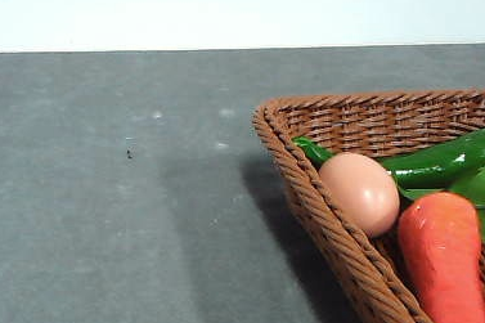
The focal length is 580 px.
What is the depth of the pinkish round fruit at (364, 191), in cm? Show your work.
True size ~ 5.4 cm
Opposite edges: (336, 155), (392, 227)
Apparent size = sqrt((392 - 336)**2 + (227 - 155)**2) = 91 px
Distance from the camera = focal length * true size / apparent size = 580 * 5.4 / 91 = 34.4 cm
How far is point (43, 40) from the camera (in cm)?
69.0
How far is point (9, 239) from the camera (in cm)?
37.4
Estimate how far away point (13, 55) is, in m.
0.69
